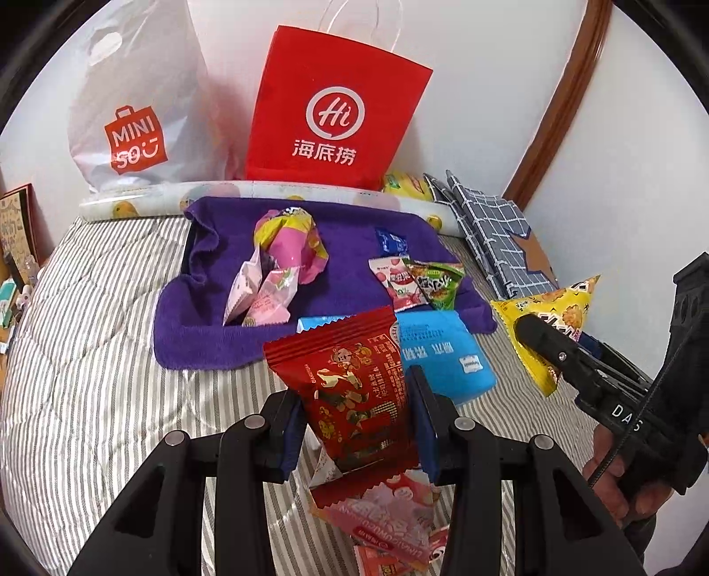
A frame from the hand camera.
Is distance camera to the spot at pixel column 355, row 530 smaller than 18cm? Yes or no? Yes
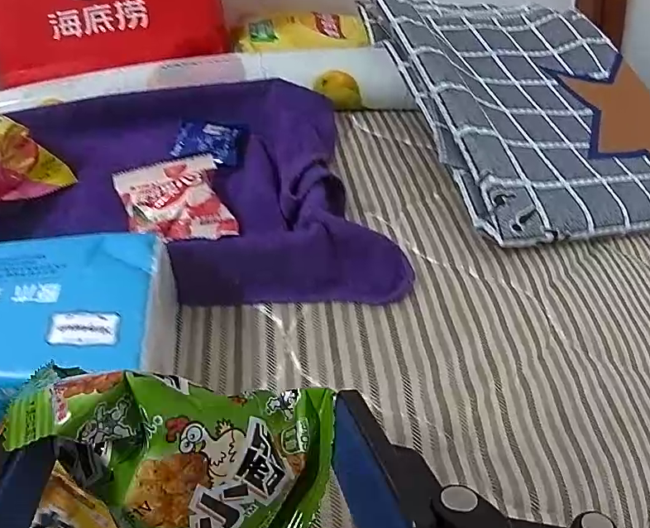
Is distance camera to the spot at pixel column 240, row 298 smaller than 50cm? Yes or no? Yes
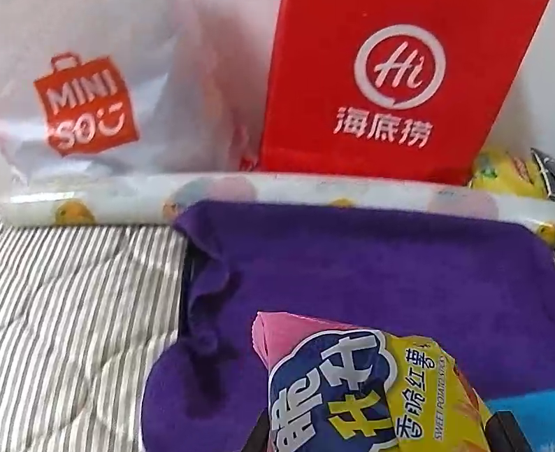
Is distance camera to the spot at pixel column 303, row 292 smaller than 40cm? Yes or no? Yes
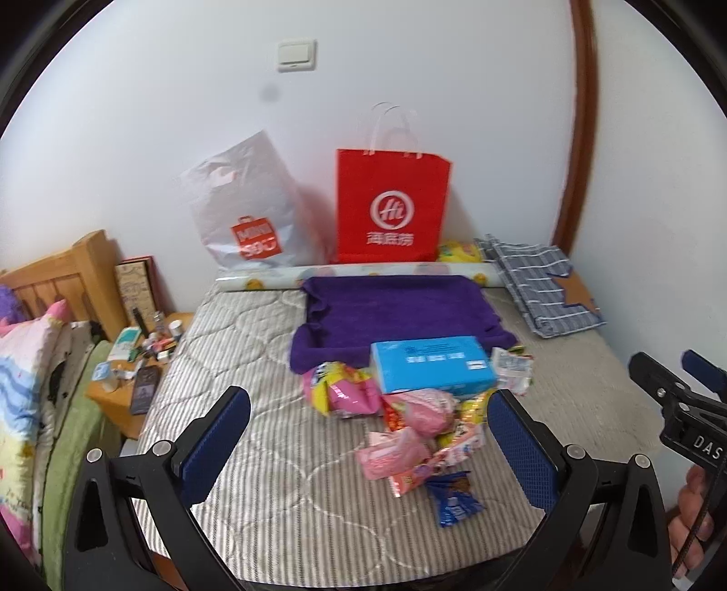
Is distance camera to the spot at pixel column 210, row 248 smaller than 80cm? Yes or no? Yes
